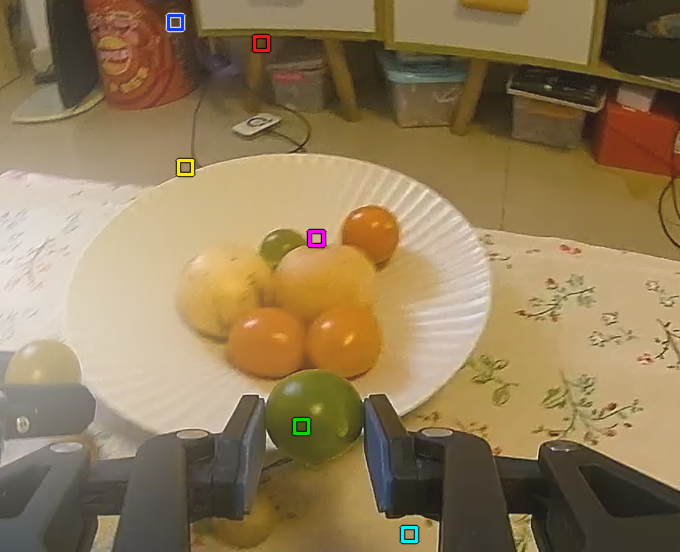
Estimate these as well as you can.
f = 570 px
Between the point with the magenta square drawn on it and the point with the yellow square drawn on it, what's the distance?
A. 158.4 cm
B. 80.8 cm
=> B. 80.8 cm
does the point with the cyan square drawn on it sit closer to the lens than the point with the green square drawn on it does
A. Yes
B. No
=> B. No
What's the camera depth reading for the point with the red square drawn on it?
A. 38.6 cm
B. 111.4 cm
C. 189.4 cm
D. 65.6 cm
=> B. 111.4 cm
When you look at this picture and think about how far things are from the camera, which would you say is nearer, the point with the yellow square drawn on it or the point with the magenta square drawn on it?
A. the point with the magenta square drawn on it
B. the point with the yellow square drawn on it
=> A. the point with the magenta square drawn on it
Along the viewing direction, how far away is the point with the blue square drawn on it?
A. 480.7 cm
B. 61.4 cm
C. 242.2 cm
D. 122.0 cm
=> D. 122.0 cm
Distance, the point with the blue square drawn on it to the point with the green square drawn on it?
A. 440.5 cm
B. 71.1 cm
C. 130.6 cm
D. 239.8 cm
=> C. 130.6 cm
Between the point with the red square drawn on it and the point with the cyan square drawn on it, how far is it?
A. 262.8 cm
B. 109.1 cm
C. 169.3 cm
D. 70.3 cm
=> B. 109.1 cm
